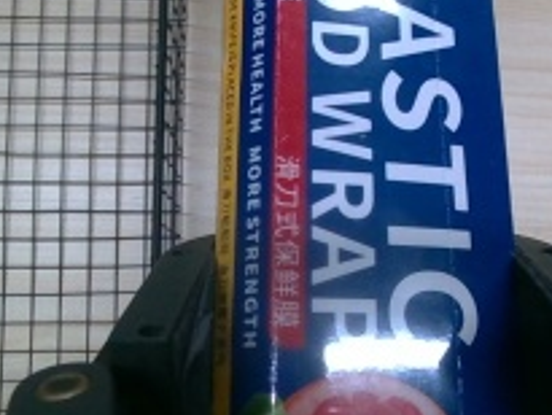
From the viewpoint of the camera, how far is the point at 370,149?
9.0cm

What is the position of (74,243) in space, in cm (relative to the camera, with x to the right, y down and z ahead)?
(-9.4, 1.7, 27.6)

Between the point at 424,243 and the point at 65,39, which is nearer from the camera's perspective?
the point at 424,243

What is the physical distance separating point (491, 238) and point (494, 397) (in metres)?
0.024

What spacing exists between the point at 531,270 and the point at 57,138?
0.245 metres

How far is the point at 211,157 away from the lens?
0.932ft

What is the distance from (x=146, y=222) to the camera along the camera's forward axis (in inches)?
11.00

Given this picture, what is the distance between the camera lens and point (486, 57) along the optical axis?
0.101 m

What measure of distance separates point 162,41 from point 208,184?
90mm

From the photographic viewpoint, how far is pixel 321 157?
89 millimetres

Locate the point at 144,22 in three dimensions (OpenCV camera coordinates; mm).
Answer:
(-63, -89, 291)

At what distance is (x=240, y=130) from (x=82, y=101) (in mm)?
214

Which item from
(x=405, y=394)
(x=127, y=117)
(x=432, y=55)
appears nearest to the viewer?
(x=405, y=394)

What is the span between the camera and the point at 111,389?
67 millimetres

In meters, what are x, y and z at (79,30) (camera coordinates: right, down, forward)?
(-0.093, -0.084, 0.288)

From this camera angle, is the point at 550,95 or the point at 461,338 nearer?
the point at 461,338

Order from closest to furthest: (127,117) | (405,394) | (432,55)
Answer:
1. (405,394)
2. (432,55)
3. (127,117)

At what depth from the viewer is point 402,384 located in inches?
3.10

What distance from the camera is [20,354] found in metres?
0.269

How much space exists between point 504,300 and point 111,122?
0.767 ft

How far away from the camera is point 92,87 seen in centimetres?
28.5

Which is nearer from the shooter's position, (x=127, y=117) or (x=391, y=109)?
(x=391, y=109)
